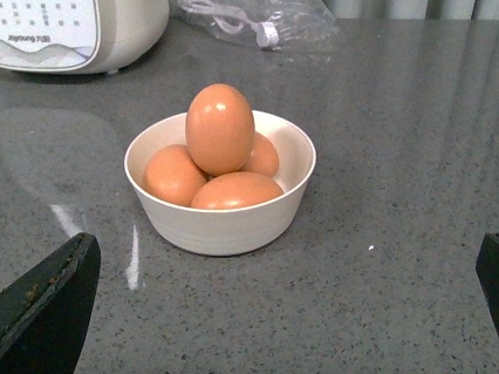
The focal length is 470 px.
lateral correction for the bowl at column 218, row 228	Left.
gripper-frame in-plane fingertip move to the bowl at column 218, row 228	2.1 centimeters left, 9.9 centimeters down.
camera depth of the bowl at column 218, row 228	25.6 centimeters.
